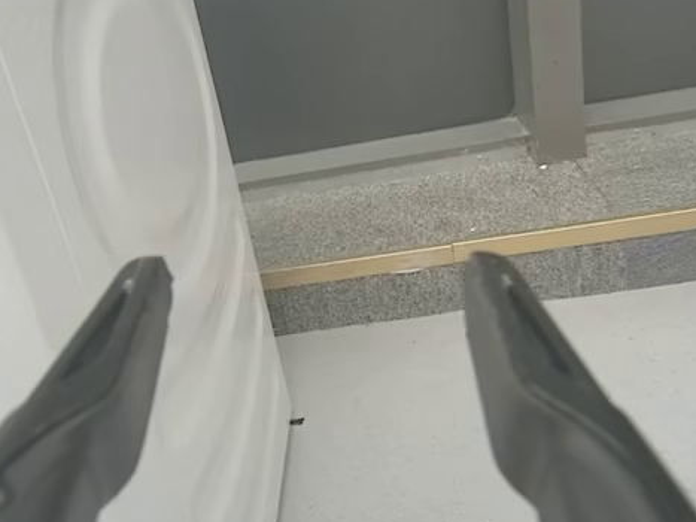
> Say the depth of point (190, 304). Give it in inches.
The camera is separated from point (190, 304) by 23.7 inches.
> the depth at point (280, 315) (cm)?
The camera sees point (280, 315) at a depth of 116.5 centimetres.
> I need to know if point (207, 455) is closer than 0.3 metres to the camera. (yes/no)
No.
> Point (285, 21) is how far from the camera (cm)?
The camera is separated from point (285, 21) by 128.3 centimetres.
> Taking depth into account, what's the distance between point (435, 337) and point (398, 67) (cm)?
Taking depth into account, point (435, 337) and point (398, 67) are 51.9 centimetres apart.
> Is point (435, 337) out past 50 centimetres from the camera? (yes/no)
Yes.
